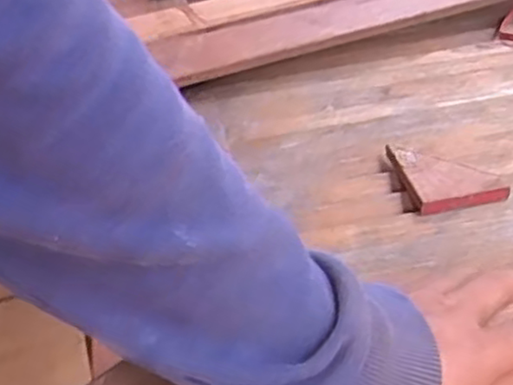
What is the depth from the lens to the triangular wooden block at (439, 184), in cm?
50.1
